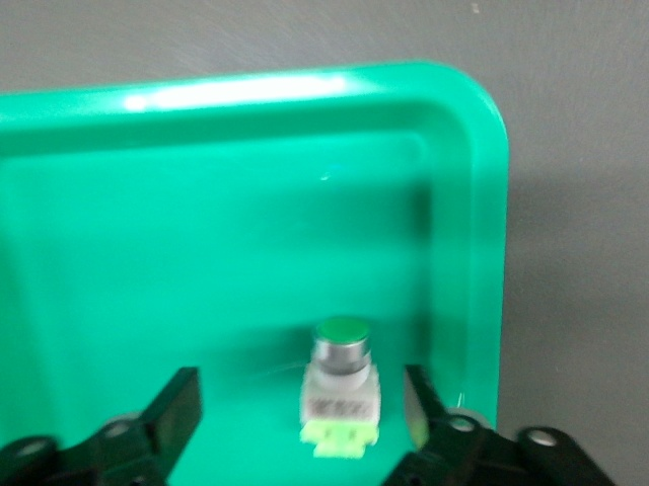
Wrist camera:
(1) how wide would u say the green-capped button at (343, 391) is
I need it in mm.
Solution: roughly 38 millimetres
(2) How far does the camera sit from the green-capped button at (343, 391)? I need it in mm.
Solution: 187 millimetres, roughly.
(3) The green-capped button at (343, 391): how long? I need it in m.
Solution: Maybe 0.068 metres.
